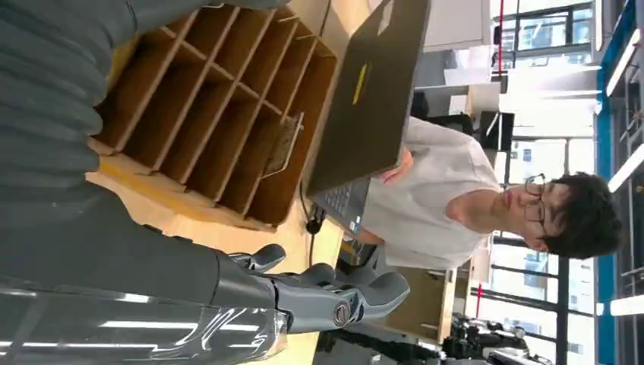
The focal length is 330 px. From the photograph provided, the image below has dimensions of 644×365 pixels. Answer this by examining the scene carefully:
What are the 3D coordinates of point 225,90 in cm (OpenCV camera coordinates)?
(-8.2, -8.0, 27.7)

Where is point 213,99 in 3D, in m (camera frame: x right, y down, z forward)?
(-0.092, -0.072, 0.276)

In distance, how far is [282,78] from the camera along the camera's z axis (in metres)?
0.332

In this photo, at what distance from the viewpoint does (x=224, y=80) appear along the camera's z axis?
279mm

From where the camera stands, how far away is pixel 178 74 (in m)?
0.265

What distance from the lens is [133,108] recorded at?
22.6 centimetres

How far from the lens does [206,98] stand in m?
0.277

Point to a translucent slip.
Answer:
[283, 145]

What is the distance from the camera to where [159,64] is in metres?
0.236

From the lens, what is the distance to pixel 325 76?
0.351 metres

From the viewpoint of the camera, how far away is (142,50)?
0.245 m
